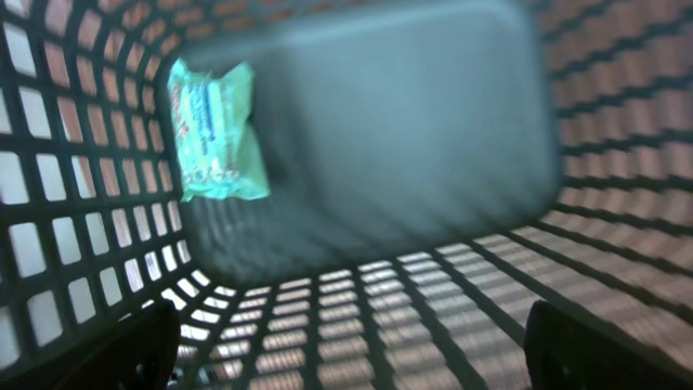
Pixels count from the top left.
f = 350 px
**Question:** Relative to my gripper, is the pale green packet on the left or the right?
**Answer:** Left.

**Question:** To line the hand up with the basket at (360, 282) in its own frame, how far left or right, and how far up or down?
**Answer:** 0.011 meters to the right, then 0.117 meters down.

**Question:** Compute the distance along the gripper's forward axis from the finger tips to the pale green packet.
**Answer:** 0.204 meters.

